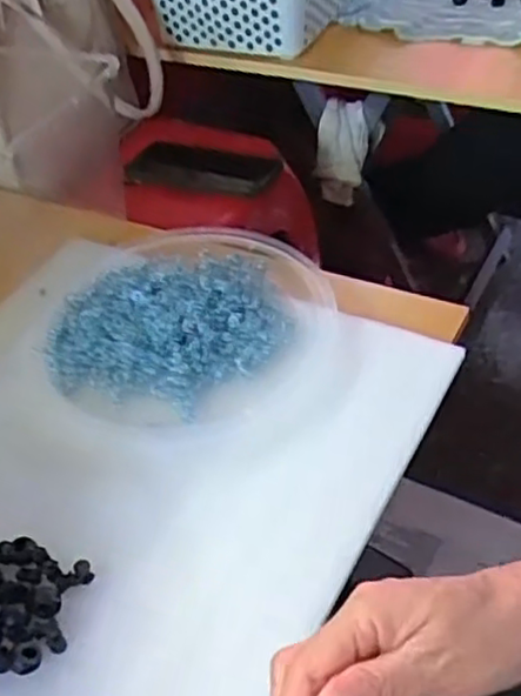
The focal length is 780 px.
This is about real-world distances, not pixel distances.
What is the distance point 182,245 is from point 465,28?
1.227 feet

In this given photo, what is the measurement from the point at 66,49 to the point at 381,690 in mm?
690

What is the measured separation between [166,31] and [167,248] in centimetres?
31.6

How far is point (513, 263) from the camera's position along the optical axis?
1.282 meters

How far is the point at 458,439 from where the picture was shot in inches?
42.45

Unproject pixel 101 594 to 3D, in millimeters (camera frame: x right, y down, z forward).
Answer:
(-98, 152, 470)

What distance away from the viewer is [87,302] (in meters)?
0.648

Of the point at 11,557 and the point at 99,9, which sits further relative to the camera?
the point at 99,9

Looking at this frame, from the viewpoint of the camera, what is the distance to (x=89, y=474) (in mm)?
528

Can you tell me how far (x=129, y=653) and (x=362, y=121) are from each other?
0.722 meters

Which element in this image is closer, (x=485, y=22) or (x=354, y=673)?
(x=354, y=673)

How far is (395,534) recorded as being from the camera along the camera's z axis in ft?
2.717

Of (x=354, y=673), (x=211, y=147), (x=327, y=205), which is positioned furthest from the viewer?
(x=327, y=205)

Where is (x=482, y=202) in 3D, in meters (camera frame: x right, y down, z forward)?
(0.281, -0.182, 1.004)

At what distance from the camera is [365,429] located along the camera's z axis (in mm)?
554

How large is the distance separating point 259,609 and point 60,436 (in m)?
0.194

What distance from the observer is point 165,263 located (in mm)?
679

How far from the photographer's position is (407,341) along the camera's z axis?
0.598 metres

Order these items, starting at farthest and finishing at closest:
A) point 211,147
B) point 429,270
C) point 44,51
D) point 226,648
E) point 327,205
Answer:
point 429,270 > point 327,205 > point 211,147 > point 44,51 > point 226,648

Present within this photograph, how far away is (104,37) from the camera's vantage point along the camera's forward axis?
0.844m

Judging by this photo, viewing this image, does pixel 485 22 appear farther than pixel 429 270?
No

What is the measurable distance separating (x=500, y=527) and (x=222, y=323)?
40.9 cm

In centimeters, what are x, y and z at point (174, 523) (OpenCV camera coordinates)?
(-5.6, 11.5, 50.3)
